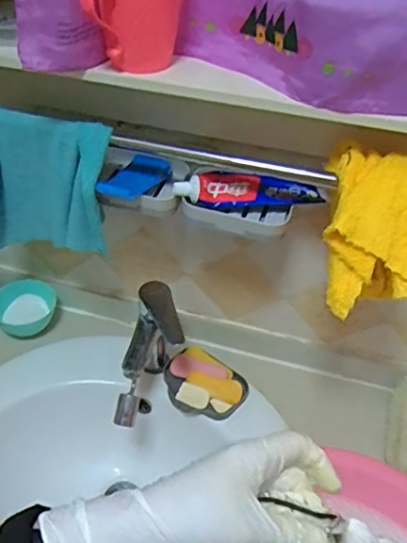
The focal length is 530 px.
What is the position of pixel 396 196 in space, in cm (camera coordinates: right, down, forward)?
(18.3, -7.1, 51.0)

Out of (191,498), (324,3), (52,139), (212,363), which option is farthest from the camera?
(212,363)

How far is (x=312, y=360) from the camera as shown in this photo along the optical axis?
2.796 feet

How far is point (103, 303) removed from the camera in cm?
89.5

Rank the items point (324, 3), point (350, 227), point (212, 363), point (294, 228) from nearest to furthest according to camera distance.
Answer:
point (324, 3) → point (350, 227) → point (294, 228) → point (212, 363)

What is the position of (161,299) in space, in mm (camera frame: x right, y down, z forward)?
(-57, 37, 719)

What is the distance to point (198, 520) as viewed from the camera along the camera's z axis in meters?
0.313

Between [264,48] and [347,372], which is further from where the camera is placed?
[347,372]

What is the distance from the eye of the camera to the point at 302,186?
2.082 ft

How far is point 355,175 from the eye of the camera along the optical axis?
1.738ft

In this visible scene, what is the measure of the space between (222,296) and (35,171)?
34.9 cm

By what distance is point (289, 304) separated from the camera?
805 millimetres

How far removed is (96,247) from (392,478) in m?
0.447

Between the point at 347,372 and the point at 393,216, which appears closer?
the point at 393,216

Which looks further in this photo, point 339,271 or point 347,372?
point 347,372

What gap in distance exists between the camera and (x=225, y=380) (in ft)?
2.555

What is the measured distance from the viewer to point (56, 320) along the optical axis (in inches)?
35.30

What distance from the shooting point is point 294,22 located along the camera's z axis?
0.473m

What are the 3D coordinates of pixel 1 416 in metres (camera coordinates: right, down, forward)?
(-0.280, 0.200, 0.739)

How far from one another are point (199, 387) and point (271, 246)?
0.743ft

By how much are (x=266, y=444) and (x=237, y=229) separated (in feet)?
1.022

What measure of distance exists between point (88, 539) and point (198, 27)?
49.8 cm

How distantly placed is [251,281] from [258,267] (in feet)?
0.108
